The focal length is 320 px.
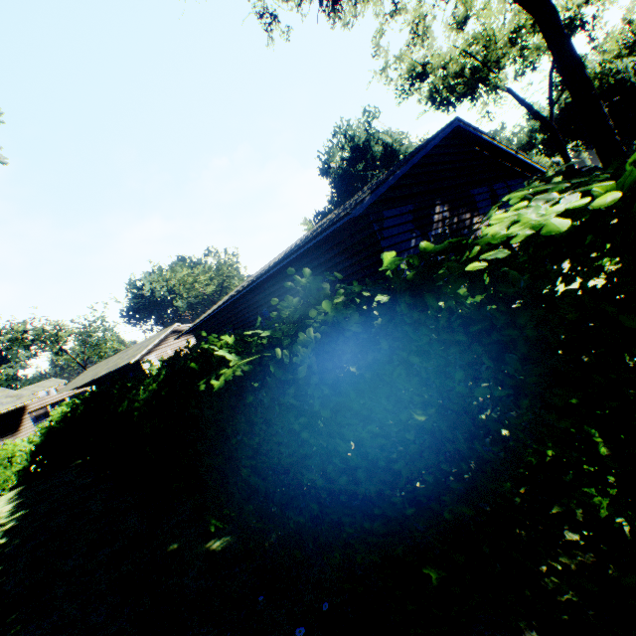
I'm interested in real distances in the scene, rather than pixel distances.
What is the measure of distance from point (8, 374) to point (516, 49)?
368 feet

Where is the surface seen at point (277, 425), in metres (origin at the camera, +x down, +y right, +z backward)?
(1.05, -0.39, -3.10)

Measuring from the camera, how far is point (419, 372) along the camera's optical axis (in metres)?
1.87

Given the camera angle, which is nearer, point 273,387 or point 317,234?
point 273,387

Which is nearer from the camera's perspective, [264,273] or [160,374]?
[160,374]

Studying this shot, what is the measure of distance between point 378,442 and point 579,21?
3459 cm

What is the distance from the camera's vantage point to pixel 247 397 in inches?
108

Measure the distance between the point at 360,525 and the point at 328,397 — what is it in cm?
93

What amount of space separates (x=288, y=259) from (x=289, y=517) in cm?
710

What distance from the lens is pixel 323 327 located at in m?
2.23

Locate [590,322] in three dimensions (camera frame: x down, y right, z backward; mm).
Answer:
(36, 2223, -2592)

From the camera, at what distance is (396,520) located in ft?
8.48

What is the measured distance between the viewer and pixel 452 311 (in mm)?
1555

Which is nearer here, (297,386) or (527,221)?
(527,221)

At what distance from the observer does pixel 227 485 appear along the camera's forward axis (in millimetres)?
5012

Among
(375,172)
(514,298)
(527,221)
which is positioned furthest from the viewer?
(375,172)

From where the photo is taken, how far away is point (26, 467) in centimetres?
1756

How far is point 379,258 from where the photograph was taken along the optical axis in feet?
27.2

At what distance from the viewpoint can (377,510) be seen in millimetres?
2289

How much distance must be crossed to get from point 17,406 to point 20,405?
0.19 meters

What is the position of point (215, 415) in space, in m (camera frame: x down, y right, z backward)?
(1.34, -1.41, -4.35)

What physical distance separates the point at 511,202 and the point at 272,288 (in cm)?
1199

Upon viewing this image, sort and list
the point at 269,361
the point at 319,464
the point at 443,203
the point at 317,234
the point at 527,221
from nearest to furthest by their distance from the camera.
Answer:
the point at 527,221 < the point at 319,464 < the point at 269,361 < the point at 317,234 < the point at 443,203
